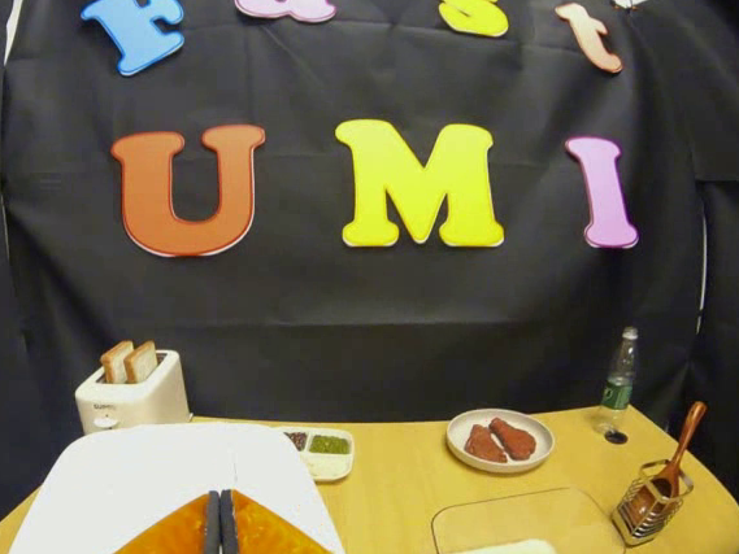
Prompt: Estimate how far from the lens point column 418, row 489 is. Tell me briefly.
Response: 51.1 cm, roughly.

Prompt: If I'm looking through this camera, how far away is point column 382, row 476? Tell me briefly.
Response: Depth: 54.2 cm.

Prompt: How much extra distance from the camera does point column 153, row 78 have compared with point column 4, row 257? Tell me briefly.
Response: 11.1 cm more distance.

Prompt: Does the camera see point column 365, row 542 at a greater distance than point column 553, row 366?
Response: Nope.

